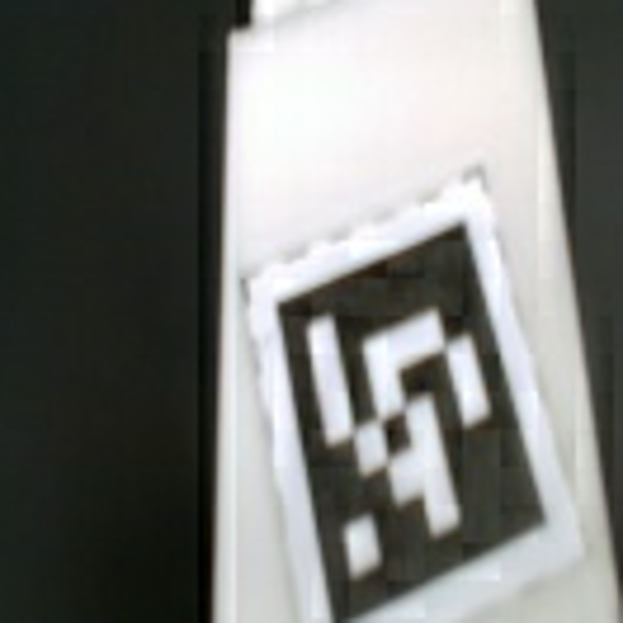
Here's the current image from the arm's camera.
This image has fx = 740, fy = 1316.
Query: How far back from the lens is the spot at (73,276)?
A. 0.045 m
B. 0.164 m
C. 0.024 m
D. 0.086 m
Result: B
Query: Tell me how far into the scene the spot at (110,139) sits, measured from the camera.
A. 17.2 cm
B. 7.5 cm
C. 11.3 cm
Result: A
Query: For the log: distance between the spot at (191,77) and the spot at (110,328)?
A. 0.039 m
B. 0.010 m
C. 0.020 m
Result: A
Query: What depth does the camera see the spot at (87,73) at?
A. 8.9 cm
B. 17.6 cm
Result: B
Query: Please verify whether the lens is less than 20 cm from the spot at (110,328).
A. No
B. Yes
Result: B
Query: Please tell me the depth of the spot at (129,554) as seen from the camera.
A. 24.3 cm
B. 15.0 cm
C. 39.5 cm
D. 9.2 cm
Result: B
